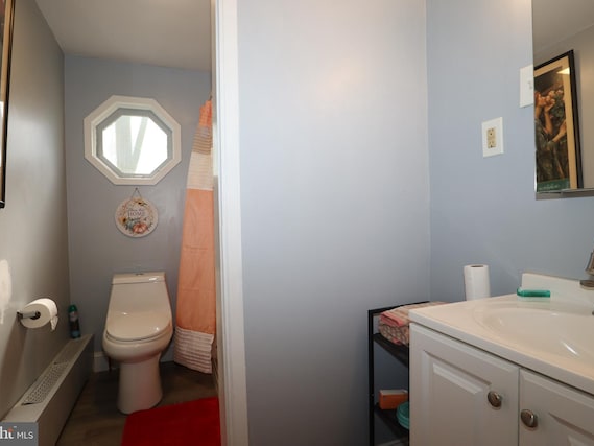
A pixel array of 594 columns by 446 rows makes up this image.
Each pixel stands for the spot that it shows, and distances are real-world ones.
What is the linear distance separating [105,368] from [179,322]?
0.83 m

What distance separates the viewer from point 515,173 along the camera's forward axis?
41.7 inches

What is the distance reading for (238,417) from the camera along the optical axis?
3.77 feet

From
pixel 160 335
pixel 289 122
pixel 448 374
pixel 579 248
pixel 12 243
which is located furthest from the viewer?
pixel 160 335

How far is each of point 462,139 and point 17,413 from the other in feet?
7.57

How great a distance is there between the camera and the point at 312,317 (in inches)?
50.1

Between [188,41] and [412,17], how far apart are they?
1.70m

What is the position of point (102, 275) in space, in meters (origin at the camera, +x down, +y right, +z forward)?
(0.43, -1.59, 2.50)

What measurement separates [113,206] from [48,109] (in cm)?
80

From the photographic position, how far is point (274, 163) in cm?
120

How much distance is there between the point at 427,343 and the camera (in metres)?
0.81

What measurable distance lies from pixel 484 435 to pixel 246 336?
2.59 ft

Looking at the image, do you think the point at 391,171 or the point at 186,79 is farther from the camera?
the point at 186,79

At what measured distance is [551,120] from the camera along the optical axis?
0.94 metres

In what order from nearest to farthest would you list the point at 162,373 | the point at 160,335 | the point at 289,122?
the point at 289,122 < the point at 160,335 < the point at 162,373

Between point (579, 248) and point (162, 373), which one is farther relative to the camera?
point (162, 373)

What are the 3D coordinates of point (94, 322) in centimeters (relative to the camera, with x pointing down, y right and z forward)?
(81, -165, 249)

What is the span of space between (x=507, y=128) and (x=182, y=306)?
2.24 meters

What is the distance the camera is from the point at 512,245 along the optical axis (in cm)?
108

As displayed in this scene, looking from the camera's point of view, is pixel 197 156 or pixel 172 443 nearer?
pixel 172 443

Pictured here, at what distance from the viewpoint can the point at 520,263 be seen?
3.48 ft

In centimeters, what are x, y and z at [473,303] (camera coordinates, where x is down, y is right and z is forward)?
(25, 54, 92)

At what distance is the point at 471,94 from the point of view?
1.22 m
